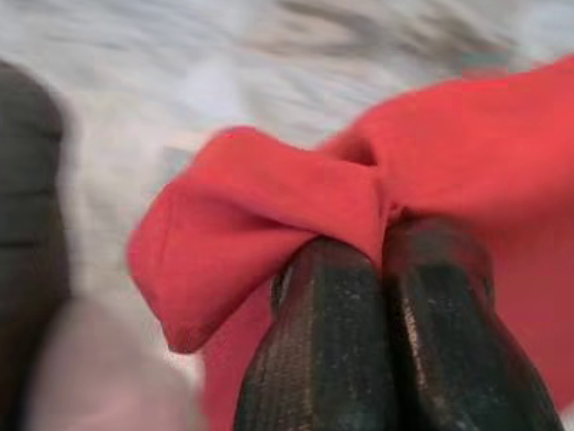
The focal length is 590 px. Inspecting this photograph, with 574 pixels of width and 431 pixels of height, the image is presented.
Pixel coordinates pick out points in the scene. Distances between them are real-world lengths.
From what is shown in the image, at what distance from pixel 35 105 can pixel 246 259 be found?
14.23 inches

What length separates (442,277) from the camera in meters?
0.066

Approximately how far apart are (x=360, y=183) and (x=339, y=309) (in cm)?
2.7

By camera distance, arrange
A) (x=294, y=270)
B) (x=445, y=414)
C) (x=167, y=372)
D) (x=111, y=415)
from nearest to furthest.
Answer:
(x=445, y=414) < (x=294, y=270) < (x=111, y=415) < (x=167, y=372)

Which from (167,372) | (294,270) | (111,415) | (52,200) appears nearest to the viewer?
(294,270)

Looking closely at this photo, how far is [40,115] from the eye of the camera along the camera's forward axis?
0.400 metres

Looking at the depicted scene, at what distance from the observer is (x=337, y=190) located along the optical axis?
84 millimetres

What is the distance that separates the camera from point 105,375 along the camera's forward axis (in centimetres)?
54.6

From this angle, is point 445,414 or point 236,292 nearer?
point 445,414

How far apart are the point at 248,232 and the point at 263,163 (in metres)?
0.010

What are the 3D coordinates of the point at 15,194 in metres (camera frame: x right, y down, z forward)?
(-0.162, -0.013, 0.360)

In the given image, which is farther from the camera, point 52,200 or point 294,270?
point 52,200

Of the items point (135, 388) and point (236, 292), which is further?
point (135, 388)

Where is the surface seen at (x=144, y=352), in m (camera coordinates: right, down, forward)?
(-0.145, 0.140, 0.610)

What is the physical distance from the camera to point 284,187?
8.4 cm

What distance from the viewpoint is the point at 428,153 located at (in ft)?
0.314

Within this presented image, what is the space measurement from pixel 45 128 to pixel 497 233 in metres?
0.364

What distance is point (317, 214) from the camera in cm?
8.1

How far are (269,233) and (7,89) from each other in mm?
364

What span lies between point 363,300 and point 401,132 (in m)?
0.044

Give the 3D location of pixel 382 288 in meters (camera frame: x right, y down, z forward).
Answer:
(0.012, 0.009, 0.071)

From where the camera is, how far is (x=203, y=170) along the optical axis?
92 millimetres

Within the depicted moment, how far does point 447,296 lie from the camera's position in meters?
0.063
